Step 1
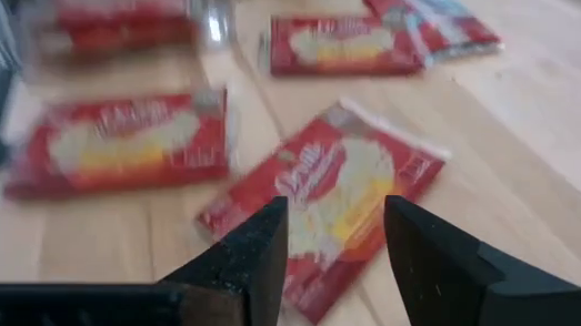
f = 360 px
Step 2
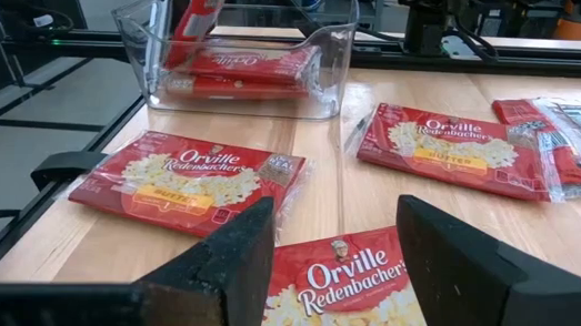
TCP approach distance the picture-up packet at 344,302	6.1 centimeters
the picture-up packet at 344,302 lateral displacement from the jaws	1.4 centimeters to the right
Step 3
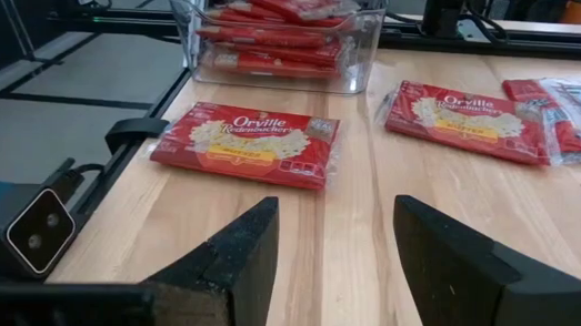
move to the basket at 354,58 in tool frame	5.3 centimeters to the right, 0.6 centimeters up, 33.4 centimeters forward
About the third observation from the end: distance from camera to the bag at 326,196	24.5 centimeters
